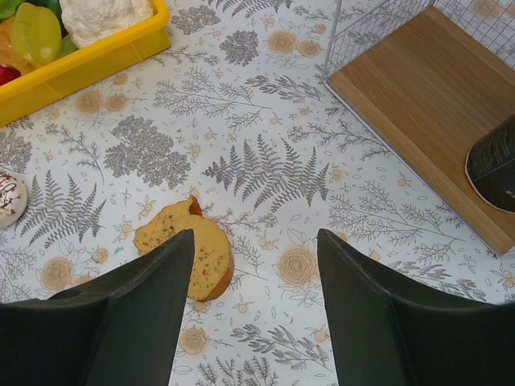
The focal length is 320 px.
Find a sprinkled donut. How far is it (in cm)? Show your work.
Location: (13, 190)
Edges: (14, 177), (14, 222)
Span in the image = 222 − 177 = 45 px
Real span ≈ 5.6 cm
Depth = focal length × real span ÷ span in the image = 320 × 5.6 ÷ 45 = 39.8 cm
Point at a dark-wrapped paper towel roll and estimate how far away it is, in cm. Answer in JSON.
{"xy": [491, 158], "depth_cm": 31.8}
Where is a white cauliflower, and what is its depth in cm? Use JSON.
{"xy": [90, 20], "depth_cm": 38.8}
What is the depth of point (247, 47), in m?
0.45
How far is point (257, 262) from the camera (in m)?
0.36
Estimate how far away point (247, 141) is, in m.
0.41
